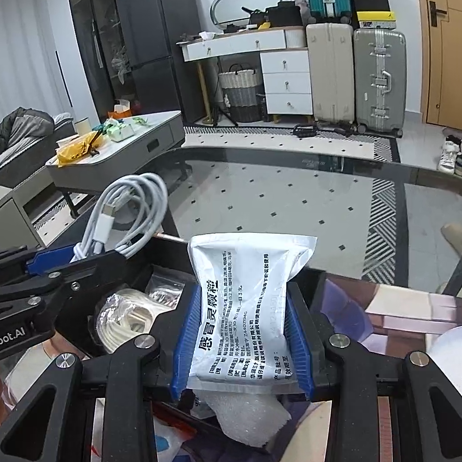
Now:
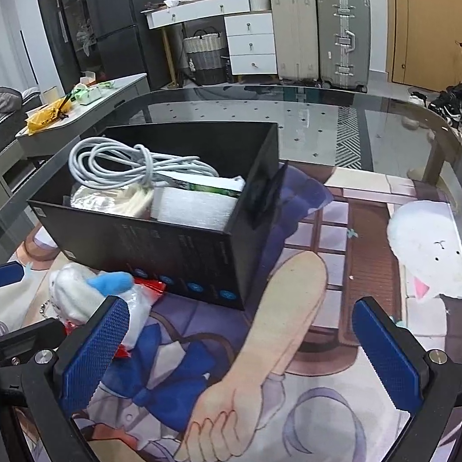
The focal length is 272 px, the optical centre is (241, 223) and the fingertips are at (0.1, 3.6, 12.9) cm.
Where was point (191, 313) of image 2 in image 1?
[220, 451]
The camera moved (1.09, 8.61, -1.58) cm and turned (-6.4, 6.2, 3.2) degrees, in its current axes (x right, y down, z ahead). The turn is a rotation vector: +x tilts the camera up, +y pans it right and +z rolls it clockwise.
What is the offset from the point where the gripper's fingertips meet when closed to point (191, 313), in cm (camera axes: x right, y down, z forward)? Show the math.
In image 1: (220, 451)
Lens distortion: too large to triangulate
Estimated depth ≈ 17.4 cm
Right of the camera ≈ -3.4 cm
Down from the camera ≈ 6.0 cm
From the fingertips = (right, down, depth) - fingertips = (-3.4, 6.0, 17.4) - (0.1, 3.6, 12.9) = (-3.5, 2.4, 4.5) cm
If I closed now, would that point be between the fingertips? no
